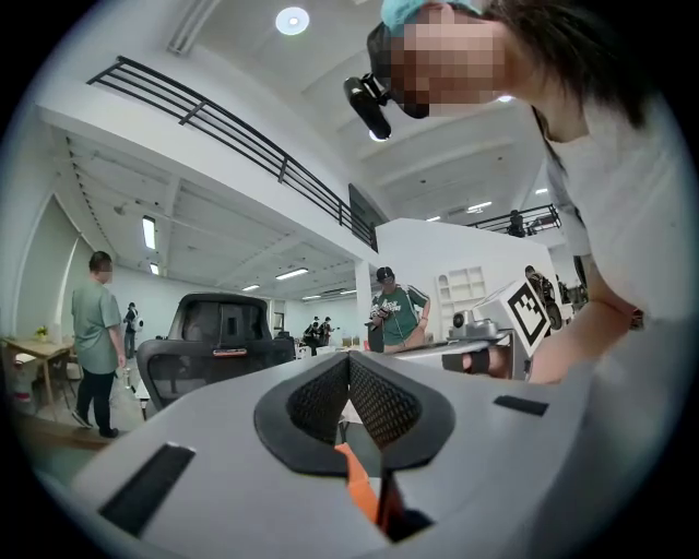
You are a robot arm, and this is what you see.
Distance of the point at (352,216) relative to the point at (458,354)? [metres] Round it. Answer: 3.96 m.
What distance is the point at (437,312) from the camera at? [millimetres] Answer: 3055 mm.
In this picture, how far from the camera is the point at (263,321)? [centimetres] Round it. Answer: 56 cm.
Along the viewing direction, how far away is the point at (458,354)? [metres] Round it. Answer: 0.12 m.
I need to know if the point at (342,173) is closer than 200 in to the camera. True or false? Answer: True.
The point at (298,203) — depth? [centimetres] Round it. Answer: 213 cm.
